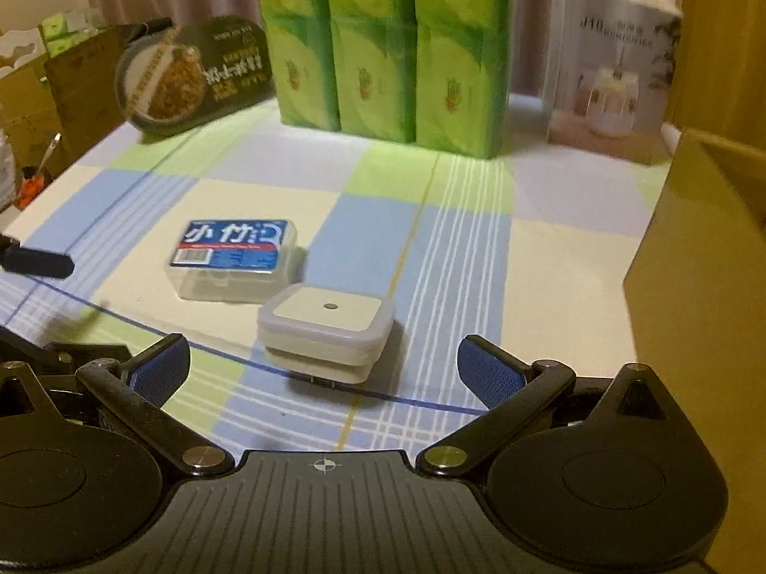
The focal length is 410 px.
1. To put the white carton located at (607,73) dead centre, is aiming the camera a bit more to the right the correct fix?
yes
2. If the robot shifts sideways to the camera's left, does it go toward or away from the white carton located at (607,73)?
away from
